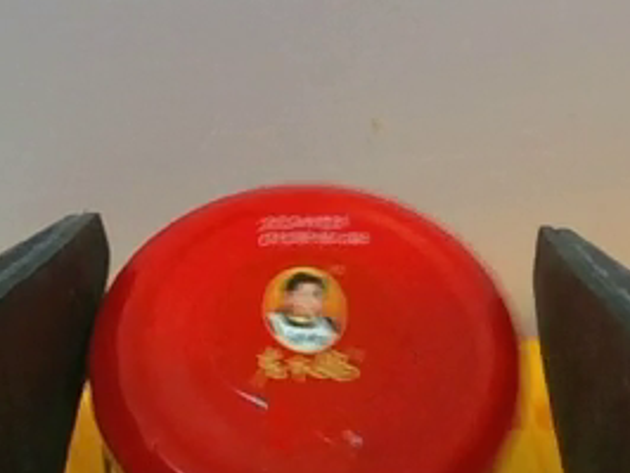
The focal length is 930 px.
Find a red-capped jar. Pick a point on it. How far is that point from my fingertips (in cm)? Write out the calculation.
Where the fingertips would meet: at (319, 244), depth: about 14.9 cm
Red-capped jar: at (304, 351), depth: about 12.8 cm
Ahead = object depth - fingertip depth = 12.8 - 14.9 = -2.1 cm
Right of the fingertips: about -0.1 cm
Down from the fingertips: about 1.2 cm
Straight-line distance = sqrt(ahead^2 + right^2 + down^2) = sqrt((-2.1)^2 + (-0.1)^2 + 1.2^2) = 2.4 cm
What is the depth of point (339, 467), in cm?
11.6
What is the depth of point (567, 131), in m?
0.245
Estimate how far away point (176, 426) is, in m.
0.119
